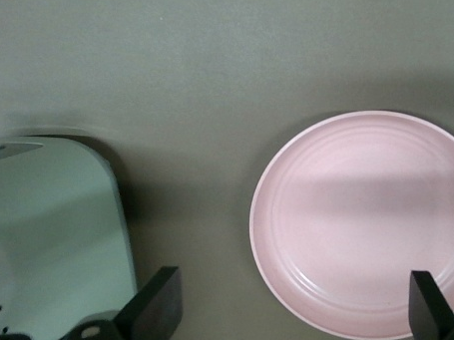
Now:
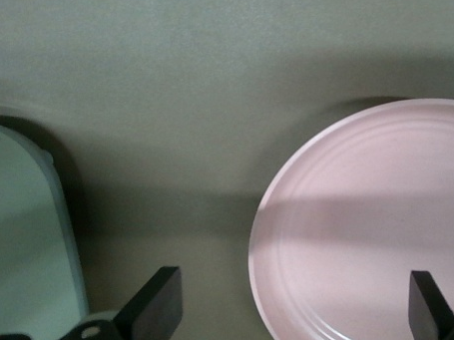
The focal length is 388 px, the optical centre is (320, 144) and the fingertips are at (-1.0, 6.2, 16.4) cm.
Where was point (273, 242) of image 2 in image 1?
[267, 219]
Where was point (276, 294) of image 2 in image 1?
[271, 258]
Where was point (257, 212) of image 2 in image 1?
[253, 198]
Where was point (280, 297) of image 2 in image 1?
[274, 260]
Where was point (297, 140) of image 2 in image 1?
[282, 144]
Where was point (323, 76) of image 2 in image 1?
[298, 98]
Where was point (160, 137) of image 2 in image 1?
[185, 146]
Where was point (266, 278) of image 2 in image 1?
[264, 247]
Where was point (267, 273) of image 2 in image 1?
[264, 243]
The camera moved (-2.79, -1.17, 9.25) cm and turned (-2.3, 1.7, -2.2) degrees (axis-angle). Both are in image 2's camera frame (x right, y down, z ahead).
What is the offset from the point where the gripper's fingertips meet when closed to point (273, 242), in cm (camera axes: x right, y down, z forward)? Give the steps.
Same point in image 1: (267, 219)
Lens distortion: small
Corrected for the turn = (267, 219) rotated by (2.3, -1.7, 2.2) degrees = (253, 201)
Disparity in y = 201 - 242 = -41 px
Pixels from centre = 201 - 144 = 57 px
Depth = (focal length * move down - pixels from centre * move ahead) / disparity = (388 * (-1.17) - 57 * 9.25) / (-41) = (-453.96 - 527.25) / (-41) = -981.21 / (-41) = 23.9 cm
Right of the camera = (x - centre x) * depth / focal length = (273 - 320) * 23.9 / 388 = -2.9 cm
Down from the camera = (y - centre y) * depth / focal length = (242 - 144) * 23.9 / 388 = 6.0 cm
Offset = (right, down, depth) - fingertips = (-2.9, 6.0, 23.9) - (-1.0, 6.2, 16.4) = (-1.9, -0.2, 7.5) cm
Between the fingers? no
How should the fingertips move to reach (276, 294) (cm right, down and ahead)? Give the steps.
Same point in image 1: (271, 258)
Lens distortion: small
Corrected for the turn = (271, 258) rotated by (2.3, -1.7, 2.2) degrees = (256, 240)
Disparity in y = 240 - 294 = -54 px
Pixels from centre = 240 - 144 = 96 px
Depth = (focal length * move down - pixels from centre * move ahead) / disparity = (388 * (-1.17) - 96 * 9.25) / (-54) = (-453.96 - 888) / (-54) = -1341.96 / (-54) = 24.9 cm
Right of the camera = (x - centre x) * depth / focal length = (276 - 320) * 24.9 / 388 = -2.8 cm
Down from the camera = (y - centre y) * depth / focal length = (294 - 144) * 24.9 / 388 = 9.6 cm
Offset = (right, down, depth) - fingertips = (-2.8, 9.6, 24.9) - (-1.0, 6.2, 16.4) = (-1.8, 3.4, 8.5) cm
Between the fingers? no
